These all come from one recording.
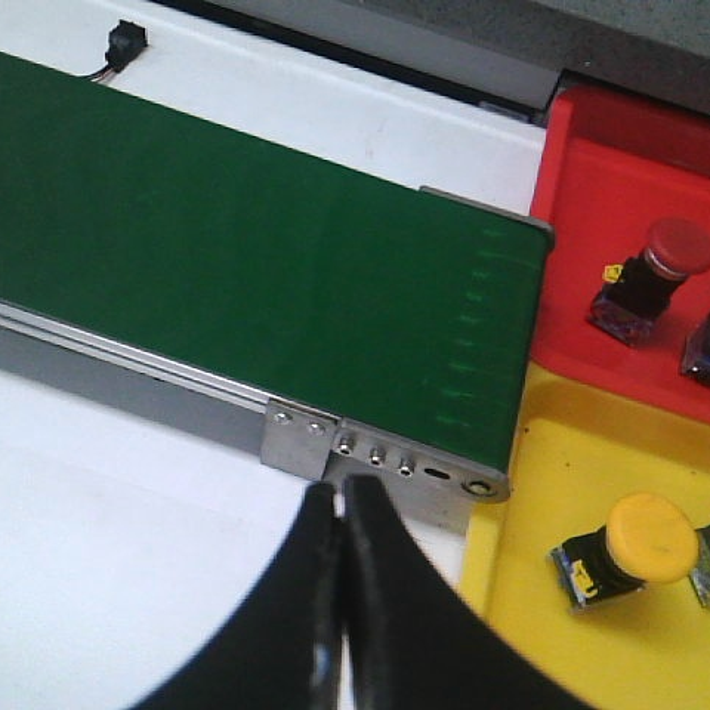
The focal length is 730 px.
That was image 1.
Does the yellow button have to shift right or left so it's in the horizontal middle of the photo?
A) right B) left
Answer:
B
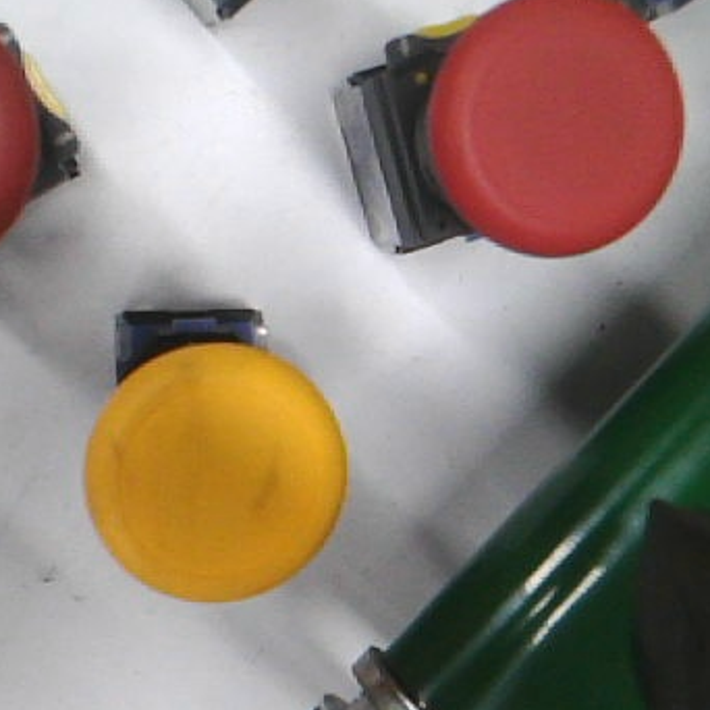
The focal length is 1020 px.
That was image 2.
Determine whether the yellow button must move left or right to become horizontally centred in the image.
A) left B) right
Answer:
B
